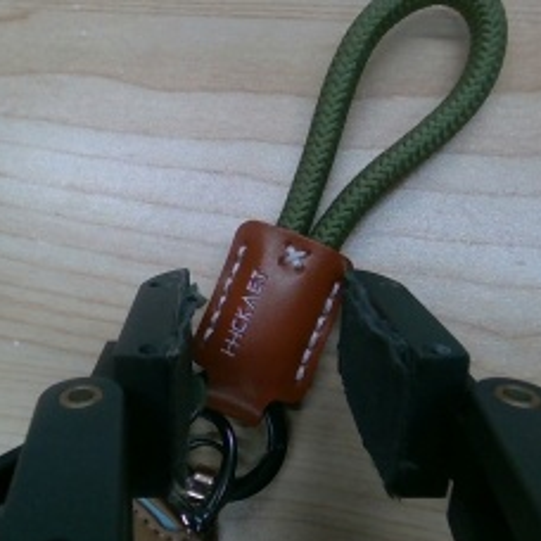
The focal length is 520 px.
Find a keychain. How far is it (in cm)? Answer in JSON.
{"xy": [259, 335], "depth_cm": 10.3}
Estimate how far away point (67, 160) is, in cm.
12.7
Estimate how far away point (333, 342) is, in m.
0.11
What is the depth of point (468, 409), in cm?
6.8
